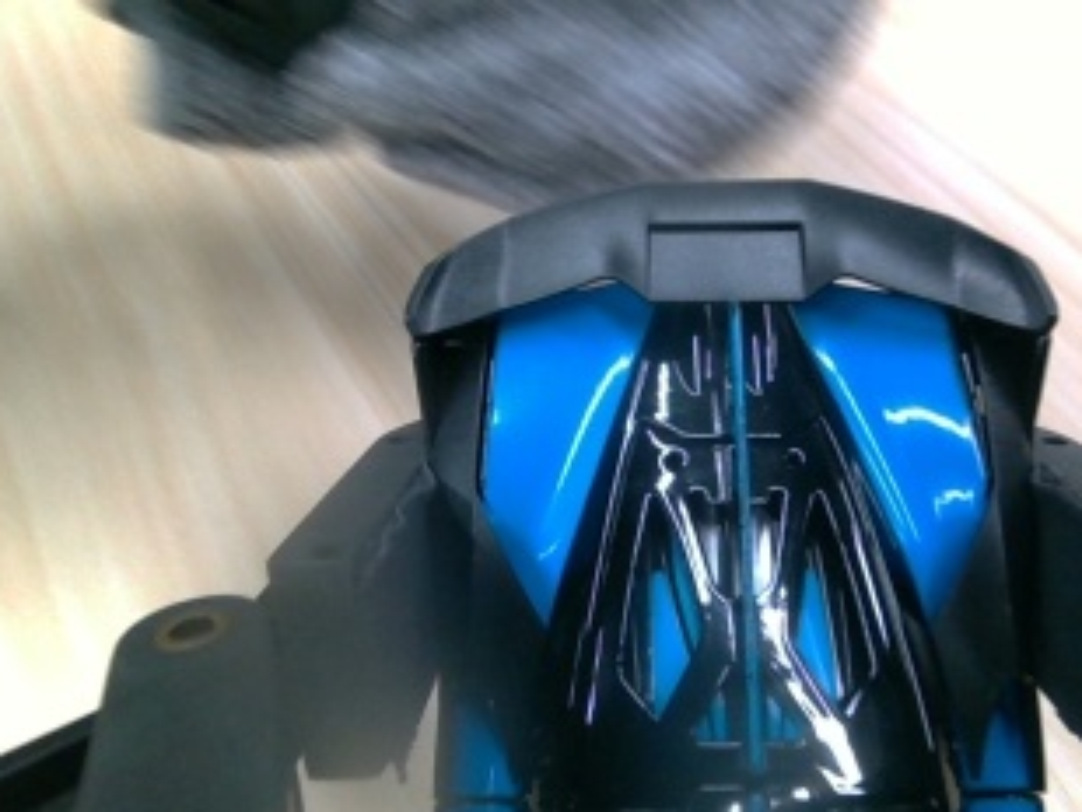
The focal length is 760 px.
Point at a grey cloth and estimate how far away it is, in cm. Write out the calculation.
Position in the image: (530, 103)
Edge pixels: (152, 105), (793, 105)
Size in pixels = 793 - 152 = 641 px
Physical size ≈ 12.5 cm
Distance from the camera = focal length · physical size / size in pixels = 760 · 12.5 / 641 = 14.8 cm
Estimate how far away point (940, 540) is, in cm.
7.4
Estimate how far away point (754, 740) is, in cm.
7.2
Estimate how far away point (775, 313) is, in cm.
7.7
